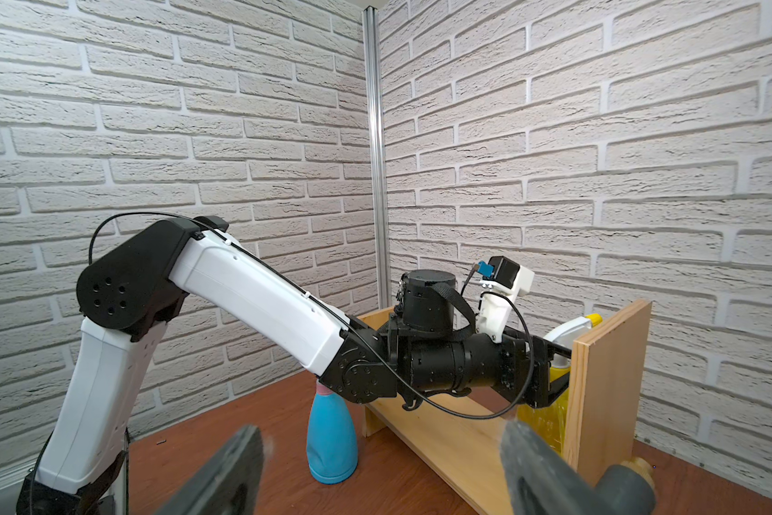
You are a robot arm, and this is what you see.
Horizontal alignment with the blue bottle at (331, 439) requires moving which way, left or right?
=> left
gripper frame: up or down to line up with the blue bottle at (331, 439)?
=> down
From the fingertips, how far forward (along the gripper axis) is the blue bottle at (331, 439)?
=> 257 millimetres
